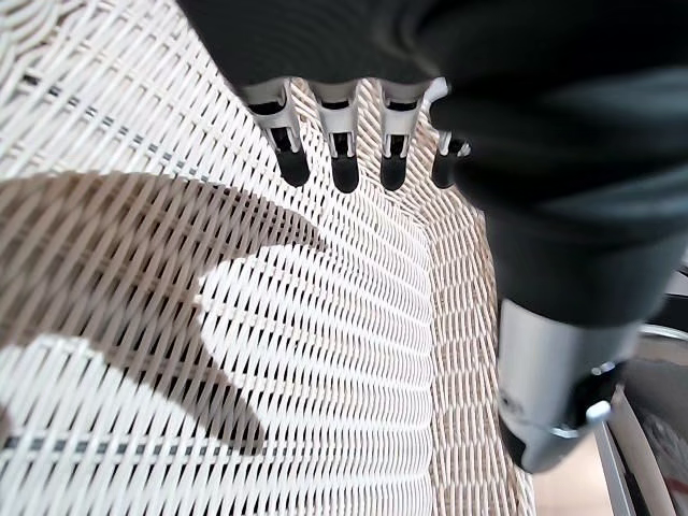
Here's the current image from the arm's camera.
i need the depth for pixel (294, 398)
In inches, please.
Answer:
6 inches
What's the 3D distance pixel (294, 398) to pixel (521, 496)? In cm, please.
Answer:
16 centimeters
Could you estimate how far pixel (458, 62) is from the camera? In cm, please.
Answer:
5 centimeters
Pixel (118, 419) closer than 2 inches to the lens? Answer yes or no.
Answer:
no
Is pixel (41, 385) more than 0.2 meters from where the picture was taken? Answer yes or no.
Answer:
no
